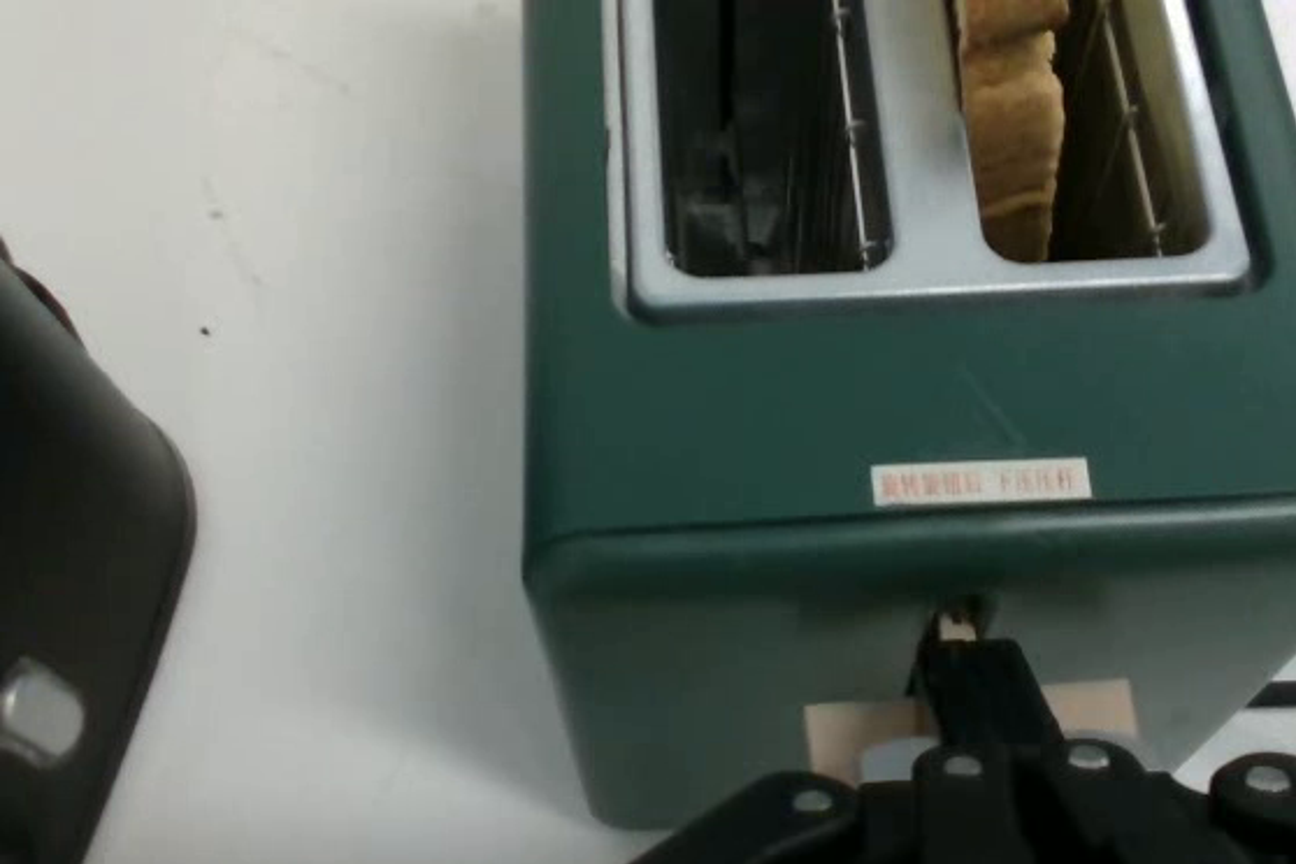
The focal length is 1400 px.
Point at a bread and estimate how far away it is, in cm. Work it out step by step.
Pixel: (1009, 82)
Edge pixels: (967, 131), (1062, 131)
Apparent size = 1062 - 967 = 95 px
Real size ~ 1.5 cm
Depth = focal length * real size / apparent size = 1400 * 1.5 / 95 = 22.1 cm
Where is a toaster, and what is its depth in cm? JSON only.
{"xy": [828, 430], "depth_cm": 19.6}
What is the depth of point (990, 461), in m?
0.195
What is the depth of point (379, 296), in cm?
39.3
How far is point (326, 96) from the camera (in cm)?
42.2
